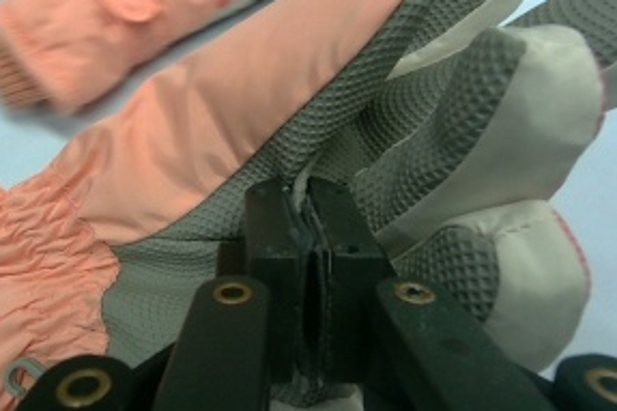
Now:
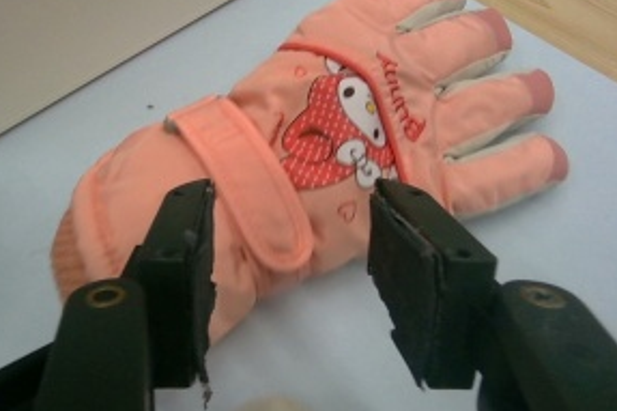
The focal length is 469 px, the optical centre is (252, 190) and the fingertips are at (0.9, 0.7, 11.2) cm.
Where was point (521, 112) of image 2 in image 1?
out of view
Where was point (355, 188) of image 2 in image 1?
out of view
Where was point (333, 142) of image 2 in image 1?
out of view
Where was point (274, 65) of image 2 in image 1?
out of view
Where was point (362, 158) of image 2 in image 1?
out of view
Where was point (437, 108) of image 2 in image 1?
out of view
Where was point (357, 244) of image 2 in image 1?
[196, 8]
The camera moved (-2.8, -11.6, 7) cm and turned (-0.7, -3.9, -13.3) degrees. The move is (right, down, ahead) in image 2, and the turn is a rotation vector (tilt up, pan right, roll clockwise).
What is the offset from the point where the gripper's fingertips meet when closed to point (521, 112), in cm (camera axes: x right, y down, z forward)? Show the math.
Match in image 1: out of view, so can't triangulate
Depth by eye ≈ 19.2 cm
Right of the camera = (x - centre x) × depth / focal length = (521 - 252) × 19.2 / 469 = 11.0 cm
Down from the camera = (y - centre y) × depth / focal length = (112 - 190) × 19.2 / 469 = -3.2 cm
From the fingertips = (right, down, depth) - fingertips = (11.0, -3.2, 19.2) - (0.9, 0.7, 11.2) = (10.1, -3.9, 8.0) cm
Would the fingertips close on that exact spot? no
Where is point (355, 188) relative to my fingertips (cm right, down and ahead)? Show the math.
Match in image 1: out of view, so can't triangulate
Depth by eye ≈ 15.7 cm
Right of the camera = (x - centre x) × depth / focal length = (355 - 252) × 15.7 / 469 = 3.4 cm
Down from the camera = (y - centre y) × depth / focal length = (188 - 190) × 15.7 / 469 = -0.1 cm
From the fingertips = (right, down, depth) - fingertips = (3.4, -0.1, 15.7) - (0.9, 0.7, 11.2) = (2.5, -0.8, 4.5) cm
Would the fingertips close on that exact spot? no
